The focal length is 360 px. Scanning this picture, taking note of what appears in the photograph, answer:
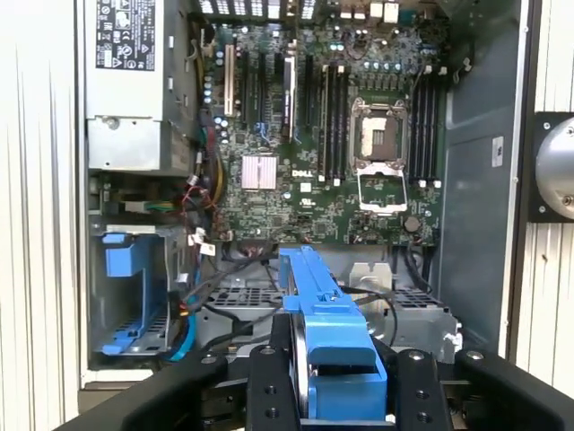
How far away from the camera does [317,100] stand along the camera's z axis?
1.528 ft

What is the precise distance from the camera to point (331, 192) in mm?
477

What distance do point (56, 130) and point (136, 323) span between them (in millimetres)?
286

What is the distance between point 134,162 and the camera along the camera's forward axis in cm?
31.5

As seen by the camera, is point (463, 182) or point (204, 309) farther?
point (463, 182)

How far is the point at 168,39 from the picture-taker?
32.4 centimetres

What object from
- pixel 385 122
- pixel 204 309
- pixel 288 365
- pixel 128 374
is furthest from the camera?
pixel 385 122

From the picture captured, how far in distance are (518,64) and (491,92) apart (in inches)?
1.91

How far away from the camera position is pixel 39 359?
47.5 centimetres

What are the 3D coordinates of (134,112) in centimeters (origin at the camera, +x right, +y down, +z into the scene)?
(-13.4, -9.5, 31.1)

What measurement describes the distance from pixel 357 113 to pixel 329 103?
39 millimetres

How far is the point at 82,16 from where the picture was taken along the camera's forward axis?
30.3cm

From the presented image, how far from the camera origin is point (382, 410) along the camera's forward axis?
9.9 centimetres

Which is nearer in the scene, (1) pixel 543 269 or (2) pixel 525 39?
(2) pixel 525 39

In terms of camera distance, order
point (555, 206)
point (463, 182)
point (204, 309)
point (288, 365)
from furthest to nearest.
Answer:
point (555, 206) > point (463, 182) > point (204, 309) > point (288, 365)

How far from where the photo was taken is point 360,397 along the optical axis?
0.324 ft

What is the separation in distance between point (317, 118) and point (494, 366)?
40.8cm

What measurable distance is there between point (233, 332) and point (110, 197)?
18.1cm

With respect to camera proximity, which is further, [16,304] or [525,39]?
[16,304]

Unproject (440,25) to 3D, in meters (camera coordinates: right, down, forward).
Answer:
(0.205, -0.259, 0.468)

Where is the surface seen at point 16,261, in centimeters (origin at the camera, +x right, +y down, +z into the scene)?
(-36.4, 5.6, 47.3)

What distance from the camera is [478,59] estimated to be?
406 millimetres

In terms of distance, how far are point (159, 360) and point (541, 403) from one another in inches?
11.86
